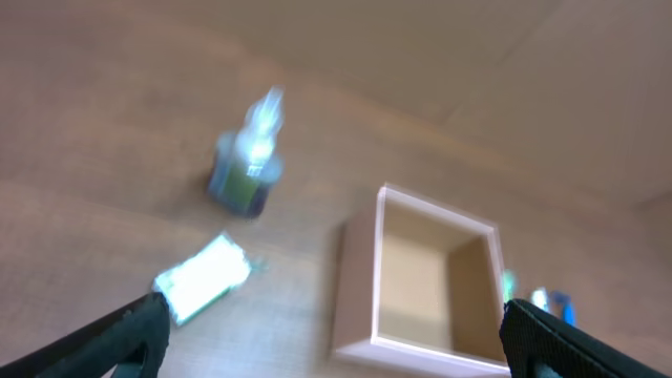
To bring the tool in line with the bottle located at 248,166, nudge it left.
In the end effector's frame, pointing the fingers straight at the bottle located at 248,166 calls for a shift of 96 mm to the left and 67 mm down.
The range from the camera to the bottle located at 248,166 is 369 mm.
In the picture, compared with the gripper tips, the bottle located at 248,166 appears higher.
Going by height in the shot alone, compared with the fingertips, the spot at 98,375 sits lower.
